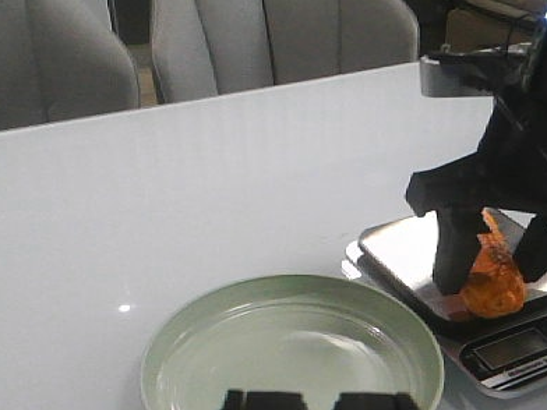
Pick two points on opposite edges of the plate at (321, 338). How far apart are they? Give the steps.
Real size ≈ 19.7 cm
Edge pixels: (147, 352), (441, 388)
Apparent size = √((441 − 147)² + (388 − 352)²) = 296 px
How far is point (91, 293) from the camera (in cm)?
57.1
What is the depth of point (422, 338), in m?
0.474
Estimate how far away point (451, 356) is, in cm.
46.2
